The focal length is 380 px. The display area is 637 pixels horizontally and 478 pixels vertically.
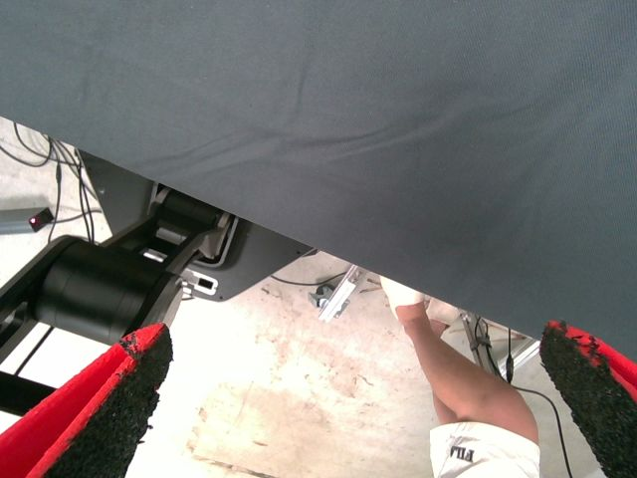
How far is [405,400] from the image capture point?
70.27 inches

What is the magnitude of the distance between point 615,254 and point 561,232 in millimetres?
43

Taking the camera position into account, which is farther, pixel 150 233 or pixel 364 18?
pixel 150 233

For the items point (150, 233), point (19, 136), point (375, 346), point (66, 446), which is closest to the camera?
point (66, 446)

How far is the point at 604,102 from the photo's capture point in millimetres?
210

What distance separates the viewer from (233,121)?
22.9 centimetres

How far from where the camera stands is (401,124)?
0.23 metres

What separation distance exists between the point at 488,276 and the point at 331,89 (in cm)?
16.9

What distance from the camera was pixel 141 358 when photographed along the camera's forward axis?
81mm

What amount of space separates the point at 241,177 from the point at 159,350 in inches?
6.75

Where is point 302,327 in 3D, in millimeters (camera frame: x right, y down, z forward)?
(-92, 383, 1567)

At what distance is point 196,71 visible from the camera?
21.6 centimetres

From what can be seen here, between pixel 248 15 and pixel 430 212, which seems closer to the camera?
pixel 248 15

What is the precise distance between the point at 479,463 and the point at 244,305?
1.00 m

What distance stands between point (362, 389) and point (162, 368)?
1809 mm

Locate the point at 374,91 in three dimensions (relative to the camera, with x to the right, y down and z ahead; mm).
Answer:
(29, -81, 216)

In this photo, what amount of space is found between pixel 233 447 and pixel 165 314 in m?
1.86

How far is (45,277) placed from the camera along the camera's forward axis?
481 mm

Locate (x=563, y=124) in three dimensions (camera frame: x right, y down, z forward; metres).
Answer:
(0.138, -0.063, 0.218)

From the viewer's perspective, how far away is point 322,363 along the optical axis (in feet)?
5.49

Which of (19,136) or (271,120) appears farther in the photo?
(19,136)

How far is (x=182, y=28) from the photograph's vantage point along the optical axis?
205 mm

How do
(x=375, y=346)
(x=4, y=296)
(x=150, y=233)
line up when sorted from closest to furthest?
1. (x=4, y=296)
2. (x=150, y=233)
3. (x=375, y=346)
